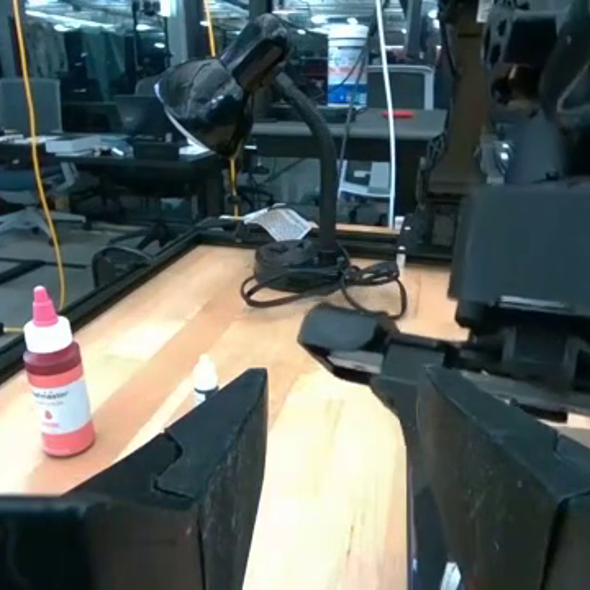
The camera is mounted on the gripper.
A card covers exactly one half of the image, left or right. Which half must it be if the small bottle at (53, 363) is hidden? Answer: left
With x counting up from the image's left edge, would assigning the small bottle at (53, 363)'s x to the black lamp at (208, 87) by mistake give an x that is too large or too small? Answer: too small
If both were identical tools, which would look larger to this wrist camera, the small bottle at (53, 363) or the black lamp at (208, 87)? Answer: the small bottle
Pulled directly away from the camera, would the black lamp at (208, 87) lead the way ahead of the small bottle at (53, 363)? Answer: yes
